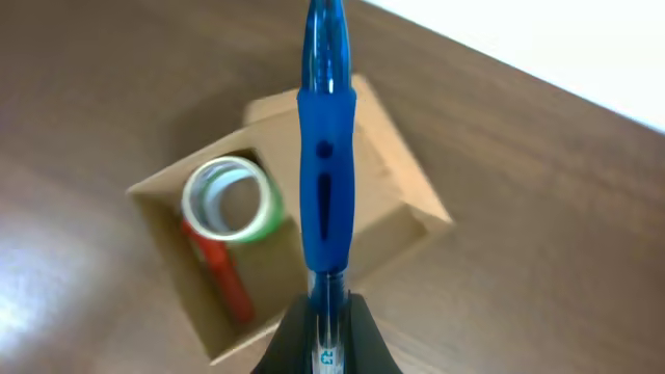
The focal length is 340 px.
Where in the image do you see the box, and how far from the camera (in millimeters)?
(395, 178), 389 millimeters

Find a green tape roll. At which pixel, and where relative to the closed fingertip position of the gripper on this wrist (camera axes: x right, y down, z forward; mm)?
(231, 199), offset (-126, -17, 339)

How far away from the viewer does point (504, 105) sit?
46.0 centimetres

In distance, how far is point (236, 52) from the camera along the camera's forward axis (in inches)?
18.53

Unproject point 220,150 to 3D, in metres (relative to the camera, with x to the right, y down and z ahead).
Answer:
(-0.113, -0.037, 0.351)

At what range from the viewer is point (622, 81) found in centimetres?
41.9

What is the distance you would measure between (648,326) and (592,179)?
0.620ft

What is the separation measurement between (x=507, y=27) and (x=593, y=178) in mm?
229

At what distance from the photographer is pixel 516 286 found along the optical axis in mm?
418

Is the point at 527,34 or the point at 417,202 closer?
the point at 417,202

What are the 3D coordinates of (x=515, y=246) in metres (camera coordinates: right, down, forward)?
(0.237, 0.077, 0.426)

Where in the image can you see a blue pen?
(326, 156)

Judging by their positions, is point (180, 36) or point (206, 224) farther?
point (180, 36)

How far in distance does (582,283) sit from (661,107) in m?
0.244

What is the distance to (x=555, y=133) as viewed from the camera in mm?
453

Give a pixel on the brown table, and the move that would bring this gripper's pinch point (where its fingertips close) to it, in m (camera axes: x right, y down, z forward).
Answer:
(540, 239), offset (0.270, 0.034, 0.333)

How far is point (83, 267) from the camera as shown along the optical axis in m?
0.416

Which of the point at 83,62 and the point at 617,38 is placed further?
the point at 83,62

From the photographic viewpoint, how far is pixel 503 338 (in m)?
0.406

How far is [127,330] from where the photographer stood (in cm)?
40.4

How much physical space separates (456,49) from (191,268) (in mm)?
453
